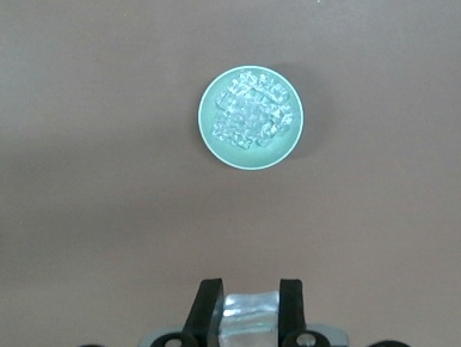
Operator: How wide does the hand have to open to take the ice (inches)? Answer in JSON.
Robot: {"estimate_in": 4}
